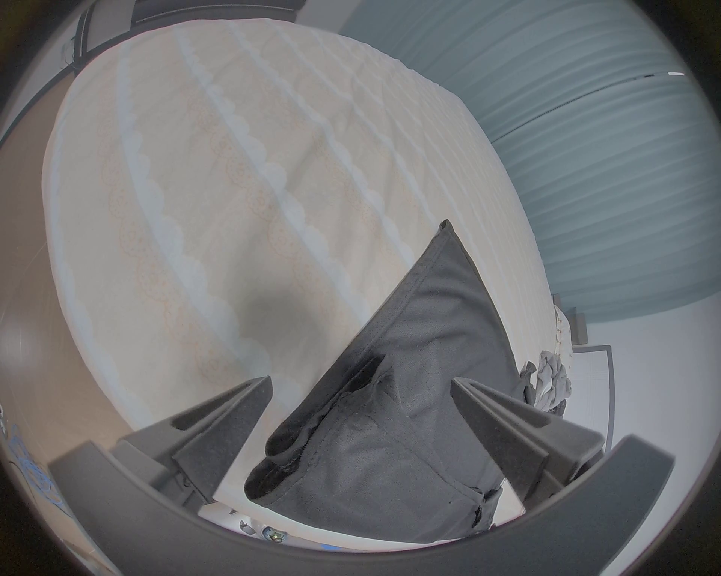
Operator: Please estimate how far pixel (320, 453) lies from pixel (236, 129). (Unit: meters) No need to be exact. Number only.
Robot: 0.23
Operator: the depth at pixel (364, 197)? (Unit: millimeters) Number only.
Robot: 166
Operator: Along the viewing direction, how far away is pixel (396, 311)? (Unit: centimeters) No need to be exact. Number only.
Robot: 16
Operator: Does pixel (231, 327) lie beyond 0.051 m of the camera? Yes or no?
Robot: yes
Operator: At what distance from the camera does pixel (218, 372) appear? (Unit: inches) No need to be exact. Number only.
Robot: 3
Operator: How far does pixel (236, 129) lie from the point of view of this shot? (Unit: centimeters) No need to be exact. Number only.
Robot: 11
